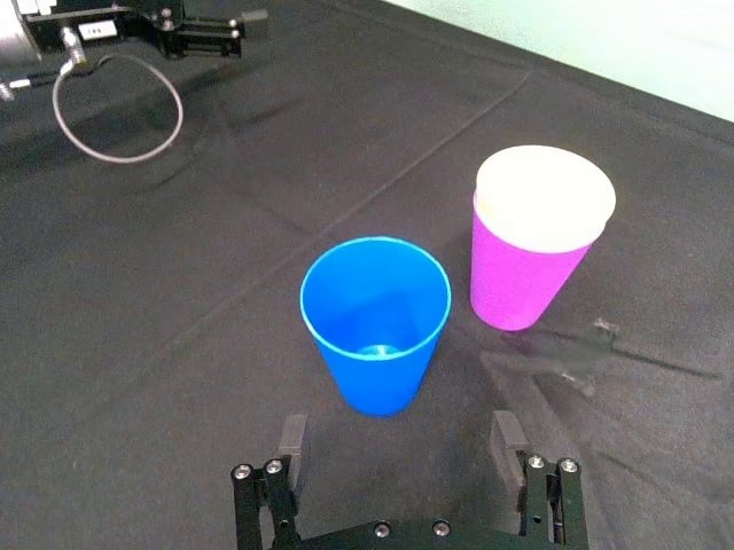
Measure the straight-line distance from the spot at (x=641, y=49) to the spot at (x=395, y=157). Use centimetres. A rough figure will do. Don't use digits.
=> fifty-one centimetres
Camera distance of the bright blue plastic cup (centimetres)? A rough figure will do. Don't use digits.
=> twenty-five centimetres
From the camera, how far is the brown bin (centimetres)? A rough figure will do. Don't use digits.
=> brown bin not visible
